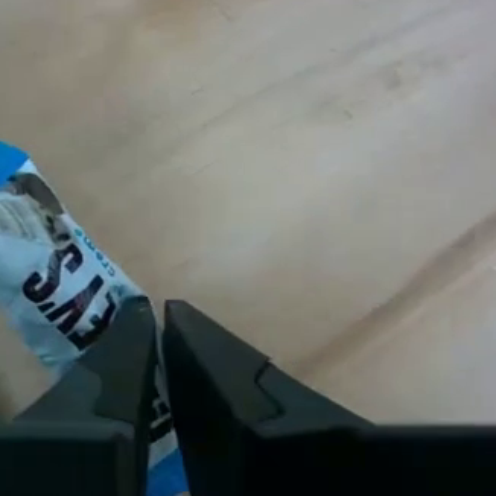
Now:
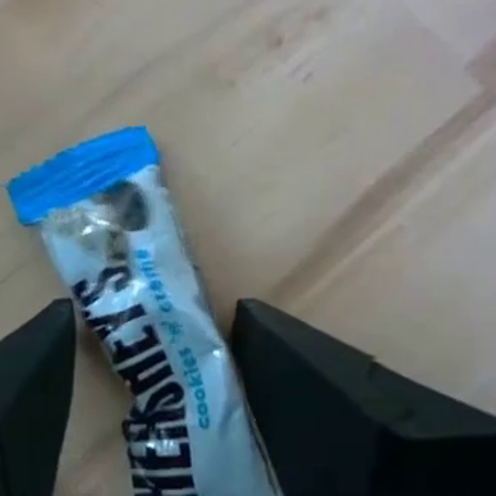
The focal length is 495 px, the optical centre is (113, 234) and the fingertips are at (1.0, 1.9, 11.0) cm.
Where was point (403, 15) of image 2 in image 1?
out of view
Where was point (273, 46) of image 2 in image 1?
[390, 87]
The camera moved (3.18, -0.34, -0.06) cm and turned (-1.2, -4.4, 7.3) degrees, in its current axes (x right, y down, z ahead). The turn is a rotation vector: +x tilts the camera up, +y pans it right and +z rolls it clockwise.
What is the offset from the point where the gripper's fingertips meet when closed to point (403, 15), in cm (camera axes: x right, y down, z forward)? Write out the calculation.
Same point in image 1: out of view, so can't triangulate
Depth by eye ≈ 10.3 cm
Right of the camera = (x − centre x) × depth / focal length = (403 − 113) × 10.3 / 495 = 6.0 cm
Down from the camera = (y − centre y) × depth / focal length = (15 − 234) × 10.3 / 495 = -4.6 cm
Offset = (right, down, depth) − fingertips = (6.0, -4.6, 10.3) − (1.0, 1.9, 11.0) = (5.0, -6.5, -0.7) cm
Between the fingers? no
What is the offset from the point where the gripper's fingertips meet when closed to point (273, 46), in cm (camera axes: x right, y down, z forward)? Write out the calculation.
Same point in image 1: (390, 87)
Lens distortion: small
Without the rotation = (390, 87) rotated by (1.2, 4.4, -7.3) degrees = (421, 30)
Disparity in x = 421 − 273 = 148 px
Pixels from centre = 421 − 113 = 308 px
Depth = (focal length × move right − pixels from centre × move ahead) / disparity = (495 × 3.18 − 308 × (-0.06)) / 148 = (1574.1 − (-18.48)) / 148 = 1592.58 / 148 = 10.8 cm
Right of the camera = (x − centre x) × depth / focal length = (273 − 113) × 10.8 / 495 = 3.5 cm
Down from the camera = (y − centre y) × depth / focal length = (46 − 234) × 10.8 / 495 = -4.1 cm
Offset = (right, down, depth) − fingertips = (3.5, -4.1, 10.8) − (1.0, 1.9, 11.0) = (2.5, -6.0, -0.2) cm
Between the fingers? no
